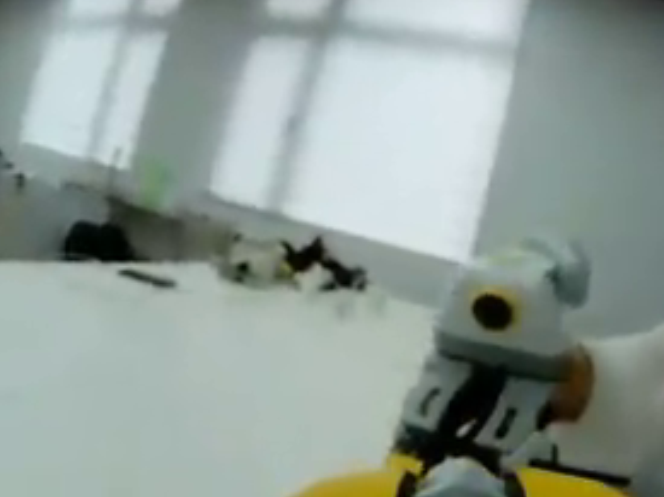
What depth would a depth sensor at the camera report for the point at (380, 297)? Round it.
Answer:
The point at (380, 297) is at a depth of 2.0 m.
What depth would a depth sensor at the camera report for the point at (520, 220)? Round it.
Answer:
The point at (520, 220) is at a depth of 2.3 m.
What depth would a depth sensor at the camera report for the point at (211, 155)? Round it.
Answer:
The point at (211, 155) is at a depth of 2.9 m.
